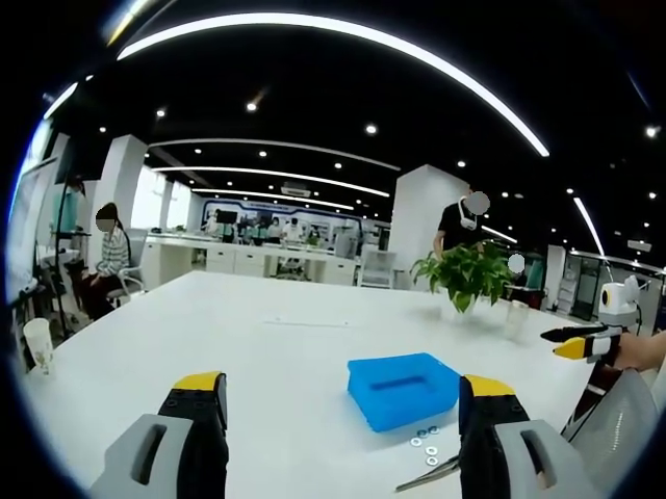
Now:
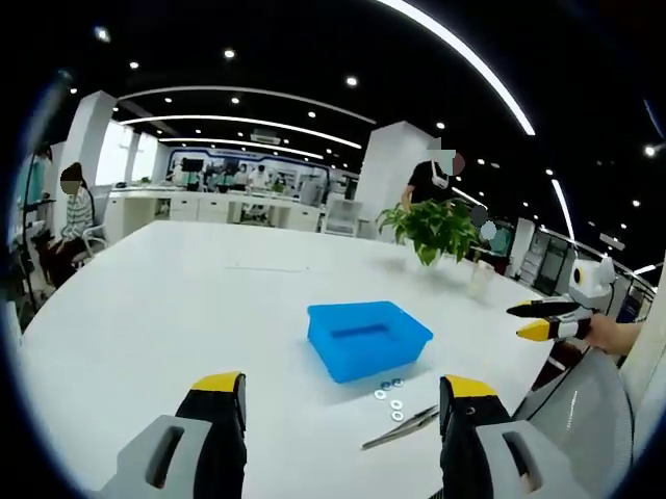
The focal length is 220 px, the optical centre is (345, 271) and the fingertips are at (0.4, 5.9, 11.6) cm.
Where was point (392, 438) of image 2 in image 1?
[426, 481]
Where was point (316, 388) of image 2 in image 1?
[355, 437]
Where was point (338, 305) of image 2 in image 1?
[377, 359]
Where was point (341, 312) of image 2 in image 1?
[380, 365]
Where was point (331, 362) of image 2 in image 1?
[370, 413]
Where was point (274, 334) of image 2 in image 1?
[314, 387]
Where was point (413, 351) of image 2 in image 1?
[450, 400]
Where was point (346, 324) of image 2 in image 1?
[384, 377]
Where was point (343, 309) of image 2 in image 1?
[382, 362]
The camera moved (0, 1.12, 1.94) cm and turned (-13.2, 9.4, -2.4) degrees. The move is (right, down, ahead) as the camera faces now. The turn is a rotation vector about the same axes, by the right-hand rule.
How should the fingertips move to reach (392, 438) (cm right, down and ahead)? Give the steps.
Same point in image 1: (426, 481)
Lens distortion: too large to triangulate
Depth ≈ 18.2 cm
Right of the camera ≈ 5.0 cm
Down from the camera ≈ 18.0 cm
Offset = (right, down, depth) - fingertips = (5.0, 18.0, 18.2) - (0.4, 5.9, 11.6) = (4.6, 12.1, 6.6) cm
Between the fingers? no
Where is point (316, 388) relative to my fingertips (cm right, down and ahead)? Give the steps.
Same point in image 1: (355, 437)
Lens distortion: too large to triangulate
Depth ≈ 23.8 cm
Right of the camera ≈ -3.5 cm
Down from the camera ≈ 14.2 cm
Offset = (right, down, depth) - fingertips = (-3.5, 14.2, 23.8) - (0.4, 5.9, 11.6) = (-3.9, 8.3, 12.2) cm
Between the fingers? no
